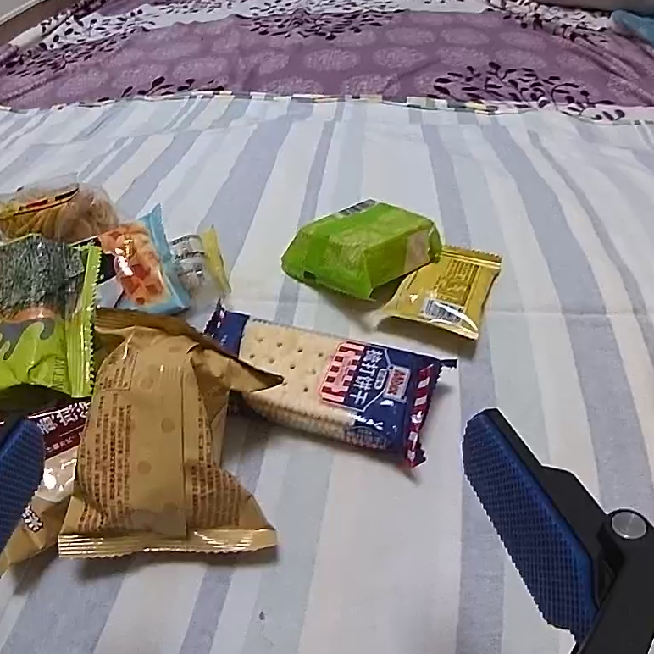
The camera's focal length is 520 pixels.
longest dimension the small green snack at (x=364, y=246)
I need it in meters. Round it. 0.08 m
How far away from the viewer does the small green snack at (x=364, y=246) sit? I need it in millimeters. 263 mm
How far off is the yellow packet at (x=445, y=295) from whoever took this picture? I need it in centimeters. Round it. 26 cm
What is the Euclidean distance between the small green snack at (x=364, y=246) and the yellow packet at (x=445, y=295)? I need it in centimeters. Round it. 5 cm
